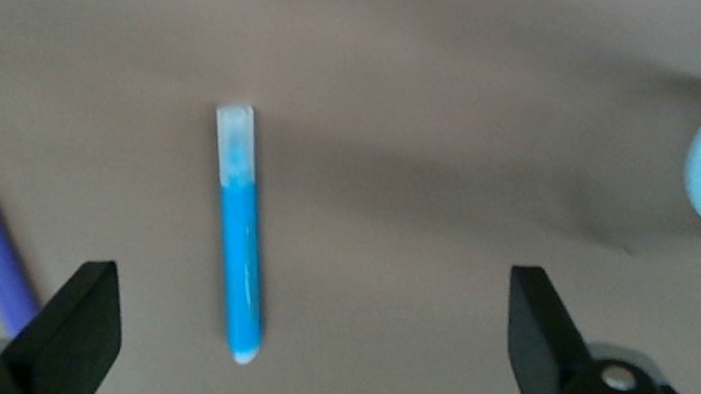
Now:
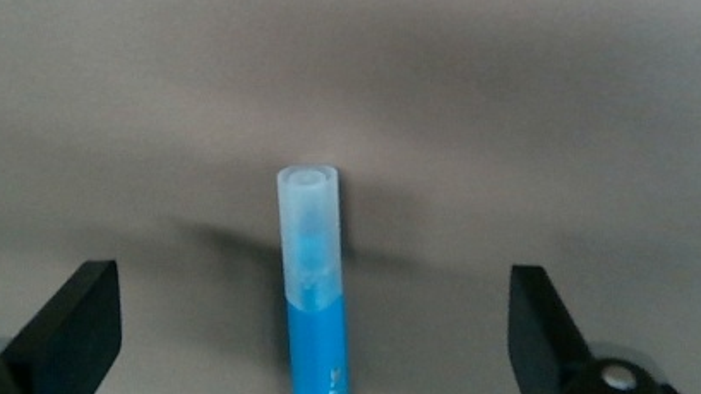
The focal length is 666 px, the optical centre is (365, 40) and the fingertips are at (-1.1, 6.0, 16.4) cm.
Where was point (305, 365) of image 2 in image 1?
[231, 224]
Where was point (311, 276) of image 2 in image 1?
[235, 169]
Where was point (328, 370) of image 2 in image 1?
[244, 227]
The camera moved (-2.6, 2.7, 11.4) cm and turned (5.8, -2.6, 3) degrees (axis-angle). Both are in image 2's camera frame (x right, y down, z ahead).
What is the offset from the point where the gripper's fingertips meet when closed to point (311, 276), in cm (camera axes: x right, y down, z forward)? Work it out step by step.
Match in image 1: (235, 169)
Lens distortion: small
Corrected for the turn = (235, 169) rotated by (-5.8, 2.6, -3) degrees = (272, 245)
Parallax in x = 272 − 311 = -39 px
Pixels from centre = 272 − 365 = -93 px
Depth = (focal length × move right − pixels from centre × move ahead) / parallax = (666 × (-2.6) − (-93) × 11.4) / (-39) = (-1731.6 − (-1060.2)) / (-39) = -671.4 / (-39) = 17.2 cm
Right of the camera = (x − centre x) × depth / focal length = (311 − 365) × 17.2 / 666 = -1.4 cm
Down from the camera = (y − centre y) × depth / focal length = (276 − 40) × 17.2 / 666 = 6.1 cm
From the fingertips = (right, down, depth) − fingertips = (-1.4, 6.1, 17.2) − (-1.1, 6.0, 16.4) = (-0.3, 0.1, 0.8) cm
If I closed now, would that point be between the fingertips? maybe
